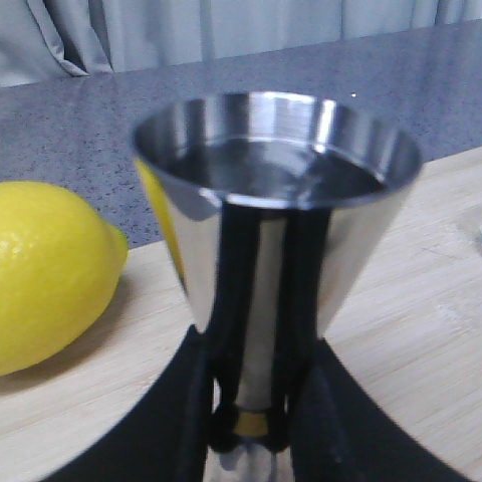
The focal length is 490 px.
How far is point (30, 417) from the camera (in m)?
0.170
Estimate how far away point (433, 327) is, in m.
0.207
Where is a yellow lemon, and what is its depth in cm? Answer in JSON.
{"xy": [19, 276], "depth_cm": 15.5}
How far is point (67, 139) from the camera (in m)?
0.390
